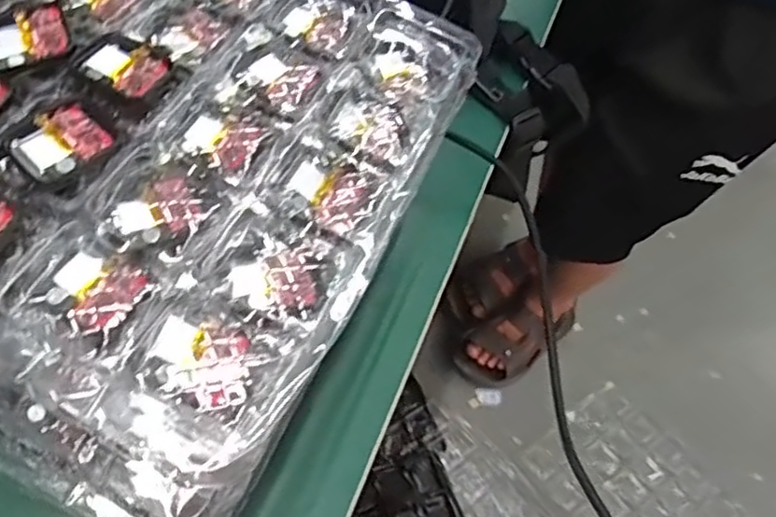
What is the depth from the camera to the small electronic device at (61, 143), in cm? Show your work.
Opposite edges: (22, 169), (97, 121)
Actual span across the view ≈ 3.8 cm
Span in pixels = sqrt((97 - 22)^2 + (169 - 121)^2) = 89 px
Focal length ≈ 660 px
Distance from the camera = focal length * actual span / span in pixels = 660 * 3.8 / 89 = 28.2 cm
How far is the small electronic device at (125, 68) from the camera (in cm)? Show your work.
Opposite edges: (92, 49), (162, 85)
Actual span across the view ≈ 3.8 cm
Span in pixels = sqrt((162 - 92)^2 + (85 - 49)^2) = 79 px
Distance from the camera = focal length * actual span / span in pixels = 660 * 3.8 / 79 = 31.7 cm
